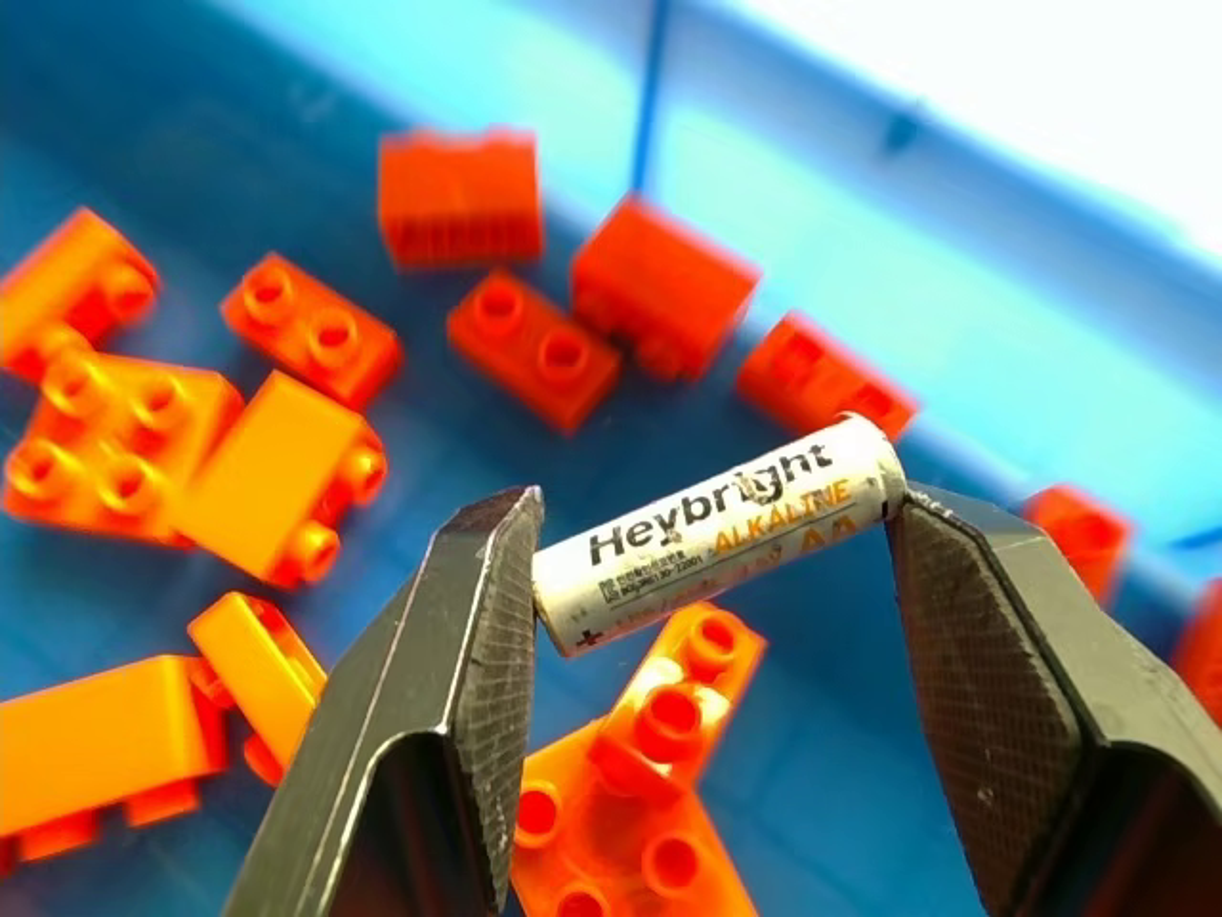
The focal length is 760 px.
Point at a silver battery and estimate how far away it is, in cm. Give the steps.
Pixel: (718, 535)
Edges: (540, 611), (894, 455)
Size in pixels = √((894 − 540)² + (611 − 455)²) = 387 px
Real size ≈ 4.9 cm
Depth = focal length × real size / size in pixels = 760 × 4.9 / 387 = 9.6 cm
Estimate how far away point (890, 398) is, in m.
0.136
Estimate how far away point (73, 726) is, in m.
0.115
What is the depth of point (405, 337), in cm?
15.5
